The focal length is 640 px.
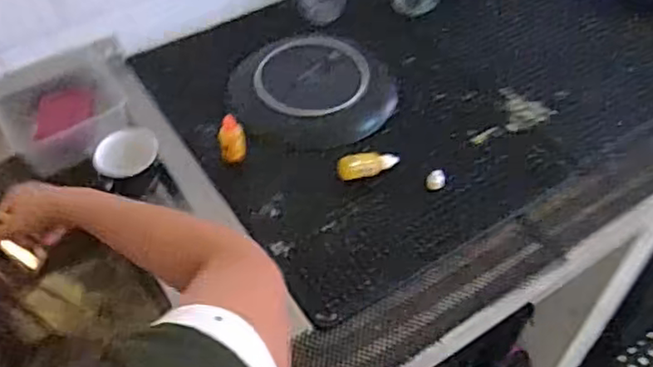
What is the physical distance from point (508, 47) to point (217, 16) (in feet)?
1.62

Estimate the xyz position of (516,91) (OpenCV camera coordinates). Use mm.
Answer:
(291, -141, 977)

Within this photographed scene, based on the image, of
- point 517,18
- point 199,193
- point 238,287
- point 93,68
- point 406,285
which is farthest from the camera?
point 517,18

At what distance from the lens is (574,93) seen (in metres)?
0.96

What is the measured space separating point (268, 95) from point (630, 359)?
1.16 meters

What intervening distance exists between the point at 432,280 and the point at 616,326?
92.1 centimetres

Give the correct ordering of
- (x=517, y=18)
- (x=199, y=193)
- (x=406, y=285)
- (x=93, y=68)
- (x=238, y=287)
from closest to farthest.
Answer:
(x=238, y=287), (x=406, y=285), (x=199, y=193), (x=93, y=68), (x=517, y=18)

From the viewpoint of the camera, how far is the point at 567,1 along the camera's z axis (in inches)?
44.83

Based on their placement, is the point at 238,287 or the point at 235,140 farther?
the point at 235,140

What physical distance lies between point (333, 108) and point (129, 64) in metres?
0.36

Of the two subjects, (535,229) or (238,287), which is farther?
(535,229)

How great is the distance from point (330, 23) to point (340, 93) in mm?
207

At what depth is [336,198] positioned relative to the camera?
867 millimetres

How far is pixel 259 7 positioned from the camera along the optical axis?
3.639 feet

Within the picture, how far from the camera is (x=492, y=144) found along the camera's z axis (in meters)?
0.92

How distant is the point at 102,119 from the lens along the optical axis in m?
0.93

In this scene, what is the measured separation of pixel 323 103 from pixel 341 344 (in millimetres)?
391

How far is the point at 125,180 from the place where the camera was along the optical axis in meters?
0.87

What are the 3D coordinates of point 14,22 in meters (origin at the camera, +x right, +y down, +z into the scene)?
(-0.446, -0.230, 0.910)

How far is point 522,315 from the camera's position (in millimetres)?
846

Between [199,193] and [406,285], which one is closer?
[406,285]

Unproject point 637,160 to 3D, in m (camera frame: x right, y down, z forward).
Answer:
(0.445, -0.033, 0.910)

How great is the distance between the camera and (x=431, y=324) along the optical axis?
29.20 inches
